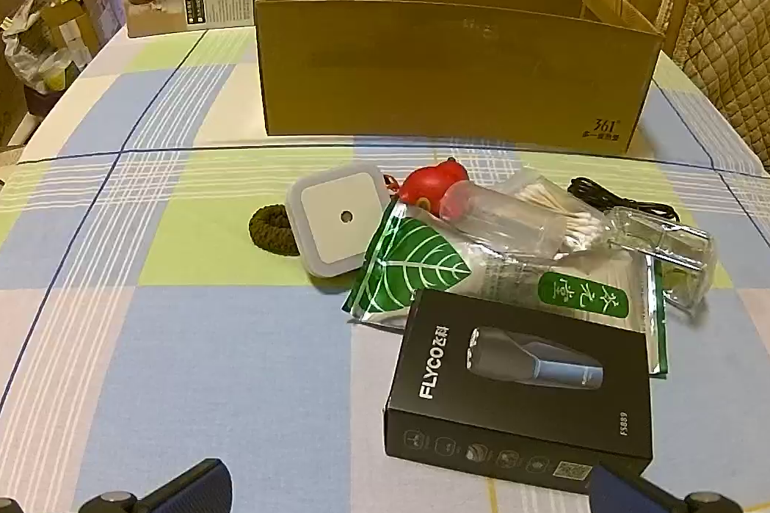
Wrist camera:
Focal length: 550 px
<question>Would a sleeve tailored to the open cardboard box at pixel 456,58 be too loose on the black FLYCO shaver box at pixel 519,395?</question>
<answer>Yes</answer>
<question>Claim one: the open cardboard box at pixel 456,58 is longer than the black FLYCO shaver box at pixel 519,395. Claim two: the open cardboard box at pixel 456,58 is shorter than the black FLYCO shaver box at pixel 519,395. Which one can be rejected, claim two or claim one?</question>
<answer>Claim two</answer>
<question>If you stood in front of the camera looking at it, would the black FLYCO shaver box at pixel 519,395 be on your left?</question>
<answer>Yes</answer>
